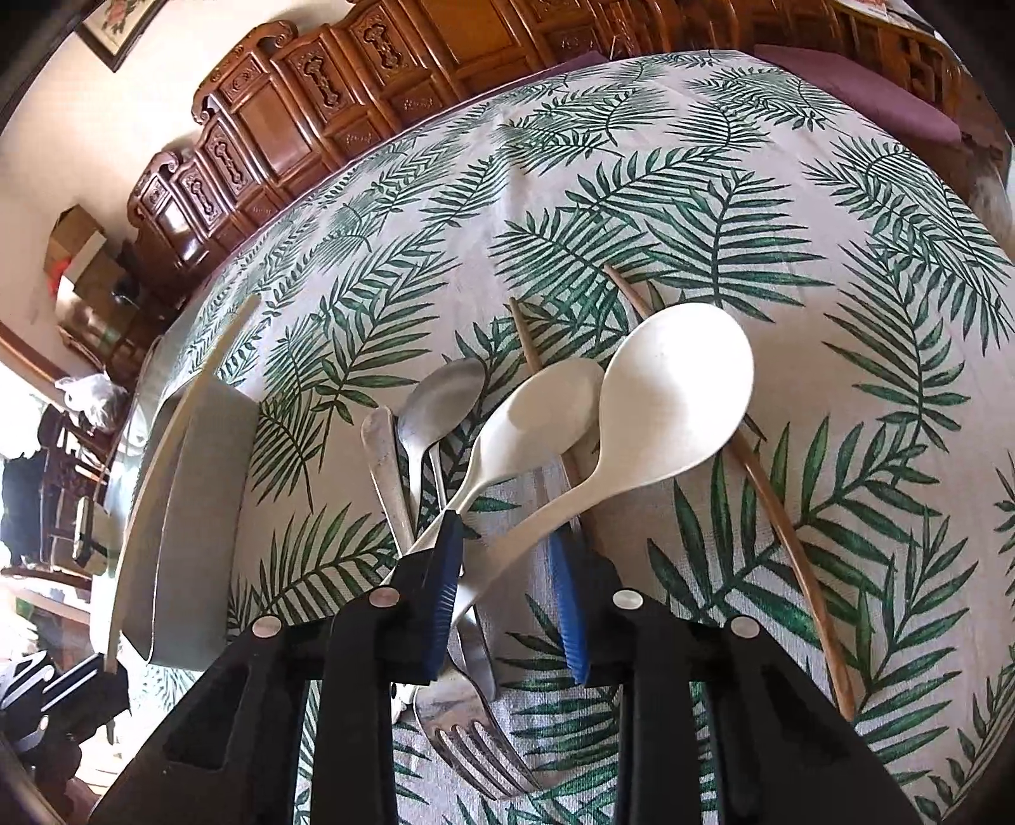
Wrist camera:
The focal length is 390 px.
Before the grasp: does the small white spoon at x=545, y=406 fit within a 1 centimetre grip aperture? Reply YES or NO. NO
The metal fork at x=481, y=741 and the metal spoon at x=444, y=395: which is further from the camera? The metal spoon
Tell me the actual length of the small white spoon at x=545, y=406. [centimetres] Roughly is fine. 7 centimetres
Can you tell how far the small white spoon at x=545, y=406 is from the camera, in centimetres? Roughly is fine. 13 centimetres
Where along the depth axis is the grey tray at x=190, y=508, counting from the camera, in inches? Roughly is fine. 7 inches
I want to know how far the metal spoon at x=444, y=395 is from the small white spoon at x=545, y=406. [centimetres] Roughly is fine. 6 centimetres
